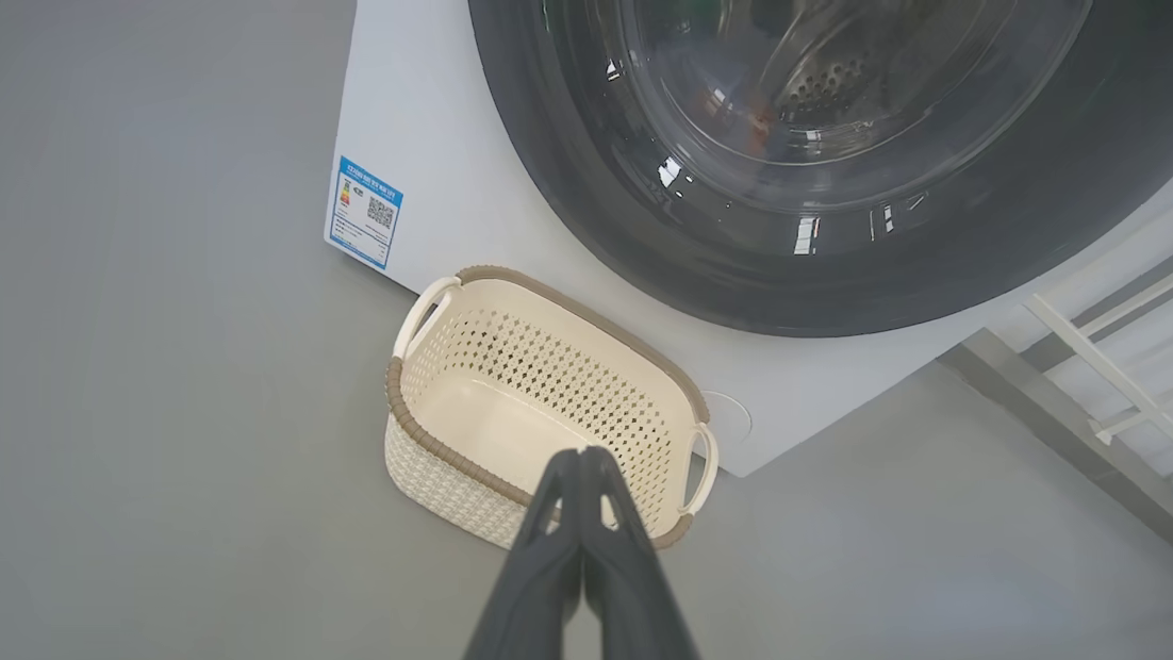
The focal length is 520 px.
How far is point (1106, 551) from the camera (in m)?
1.101
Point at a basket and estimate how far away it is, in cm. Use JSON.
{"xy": [523, 381], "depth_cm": 56.8}
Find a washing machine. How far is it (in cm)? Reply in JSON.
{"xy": [796, 177], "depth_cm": 39.2}
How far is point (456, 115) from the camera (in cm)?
41.6
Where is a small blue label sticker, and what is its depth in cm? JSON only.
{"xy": [366, 200], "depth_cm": 49.0}
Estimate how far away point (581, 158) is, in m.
0.389
